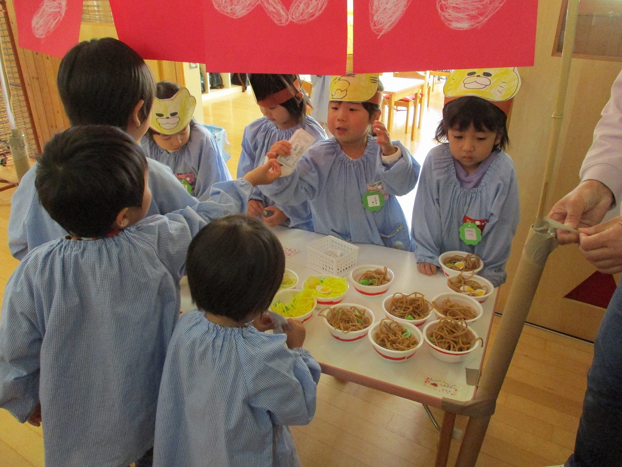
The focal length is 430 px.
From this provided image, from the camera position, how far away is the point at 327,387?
2.08 metres

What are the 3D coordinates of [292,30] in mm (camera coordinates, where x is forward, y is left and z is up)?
(1104, 48, 516)

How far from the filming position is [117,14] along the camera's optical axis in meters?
1.33

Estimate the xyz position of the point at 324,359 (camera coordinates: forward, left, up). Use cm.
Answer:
(119, -4, -34)

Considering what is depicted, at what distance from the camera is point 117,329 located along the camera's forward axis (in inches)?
41.0

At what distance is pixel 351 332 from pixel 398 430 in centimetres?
89

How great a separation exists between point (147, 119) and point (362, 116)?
858mm

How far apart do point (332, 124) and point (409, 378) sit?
1091 millimetres

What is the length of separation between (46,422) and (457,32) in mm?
1341

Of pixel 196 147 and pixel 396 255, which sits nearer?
pixel 396 255

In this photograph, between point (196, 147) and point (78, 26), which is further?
point (196, 147)

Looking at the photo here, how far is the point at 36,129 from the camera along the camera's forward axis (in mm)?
4539

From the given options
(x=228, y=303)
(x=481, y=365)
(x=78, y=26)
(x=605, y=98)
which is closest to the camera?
(x=228, y=303)

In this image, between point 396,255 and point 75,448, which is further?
point 396,255

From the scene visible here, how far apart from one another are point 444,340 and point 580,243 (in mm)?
443

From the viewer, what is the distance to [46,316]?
1007mm

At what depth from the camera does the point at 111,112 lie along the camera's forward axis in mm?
1209

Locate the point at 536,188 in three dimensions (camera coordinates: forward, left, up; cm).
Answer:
(222, -116, 23)

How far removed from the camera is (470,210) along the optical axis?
1.68m

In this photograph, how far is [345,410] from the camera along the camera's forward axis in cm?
196

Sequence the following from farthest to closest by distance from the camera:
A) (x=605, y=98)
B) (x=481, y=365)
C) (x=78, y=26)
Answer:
(x=605, y=98), (x=78, y=26), (x=481, y=365)

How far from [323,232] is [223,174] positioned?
62cm

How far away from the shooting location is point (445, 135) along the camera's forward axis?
5.84ft
